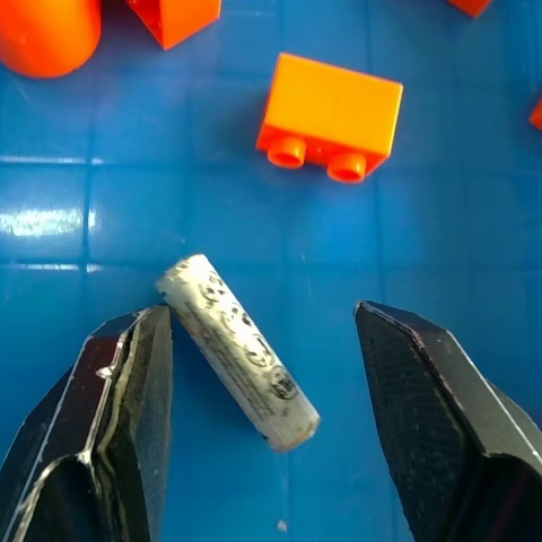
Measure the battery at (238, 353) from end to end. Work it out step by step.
Real size: about 4.8 cm
Endpoints: (175, 264), (301, 442)
Apparent size = sqrt((301 - 175)^2 + (442 - 264)^2) = 218 px
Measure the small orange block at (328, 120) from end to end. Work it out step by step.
Real size: about 3.1 cm
Endpoints: (268, 106), (393, 137)
Apparent size = sqrt((393 - 268)^2 + (137 - 106)^2) = 129 px
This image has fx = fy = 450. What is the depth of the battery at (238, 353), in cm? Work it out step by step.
Depth = focal length * real size / apparent size = 450 * 4.8 / 218 = 9.9 cm
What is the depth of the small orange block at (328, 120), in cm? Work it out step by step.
Depth = focal length * real size / apparent size = 450 * 3.1 / 129 = 10.8 cm
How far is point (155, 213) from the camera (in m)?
0.115
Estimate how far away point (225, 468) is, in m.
0.105
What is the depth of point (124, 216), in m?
0.115
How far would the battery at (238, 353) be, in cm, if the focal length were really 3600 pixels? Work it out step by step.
Depth = focal length * real size / apparent size = 3600 * 4.8 / 218 = 79.3 cm
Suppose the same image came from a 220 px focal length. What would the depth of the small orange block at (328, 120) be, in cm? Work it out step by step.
Depth = focal length * real size / apparent size = 220 * 3.1 / 129 = 5.3 cm
